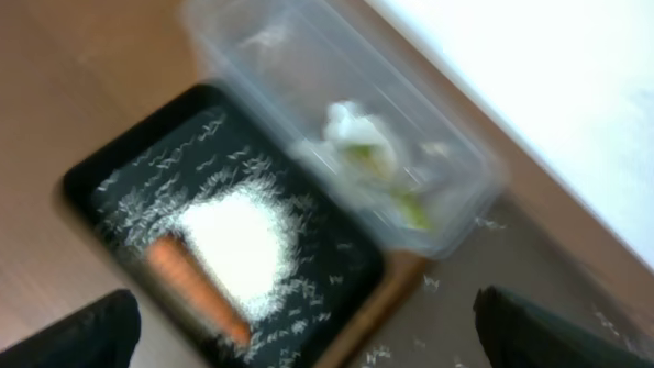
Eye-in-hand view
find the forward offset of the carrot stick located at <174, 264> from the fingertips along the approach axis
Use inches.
7.1
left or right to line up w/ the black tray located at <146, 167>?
left
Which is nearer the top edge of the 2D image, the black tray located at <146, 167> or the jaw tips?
The black tray located at <146, 167>
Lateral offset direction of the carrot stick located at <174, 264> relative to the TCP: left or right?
left
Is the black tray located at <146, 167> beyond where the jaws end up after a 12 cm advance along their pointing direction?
Yep
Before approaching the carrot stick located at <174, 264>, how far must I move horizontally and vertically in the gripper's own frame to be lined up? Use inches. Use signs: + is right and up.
-4.6, -5.3
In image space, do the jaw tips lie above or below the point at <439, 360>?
Above
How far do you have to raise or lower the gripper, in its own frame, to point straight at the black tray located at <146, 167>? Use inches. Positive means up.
-2.9
